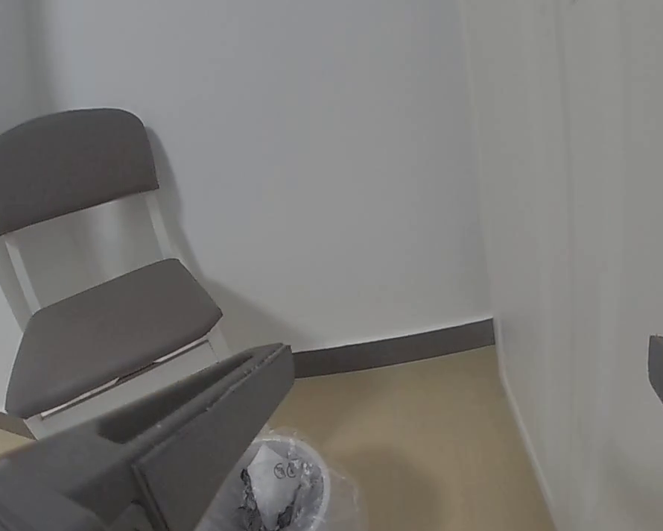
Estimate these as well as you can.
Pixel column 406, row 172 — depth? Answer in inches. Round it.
32in
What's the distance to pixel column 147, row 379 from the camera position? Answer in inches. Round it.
25in
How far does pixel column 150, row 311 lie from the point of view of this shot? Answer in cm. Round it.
71cm
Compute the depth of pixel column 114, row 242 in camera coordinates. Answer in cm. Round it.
103cm
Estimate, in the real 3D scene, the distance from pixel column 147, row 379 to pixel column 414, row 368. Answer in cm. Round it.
65cm
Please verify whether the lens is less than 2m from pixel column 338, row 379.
yes
